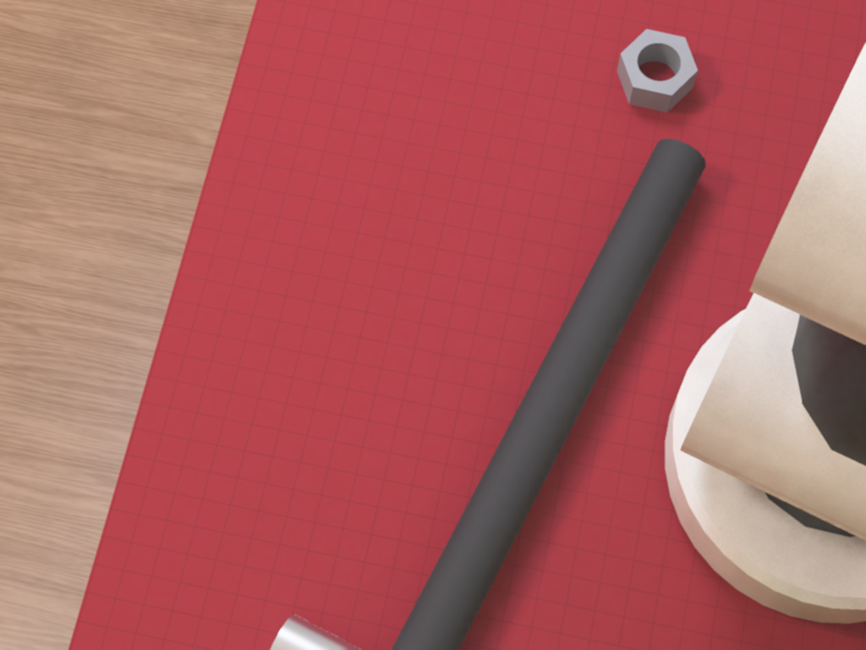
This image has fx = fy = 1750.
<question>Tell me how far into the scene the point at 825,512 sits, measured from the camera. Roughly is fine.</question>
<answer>662 mm</answer>
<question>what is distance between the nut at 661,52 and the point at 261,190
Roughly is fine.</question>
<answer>201 mm</answer>
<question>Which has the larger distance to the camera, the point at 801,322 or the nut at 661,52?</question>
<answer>The nut at 661,52</answer>
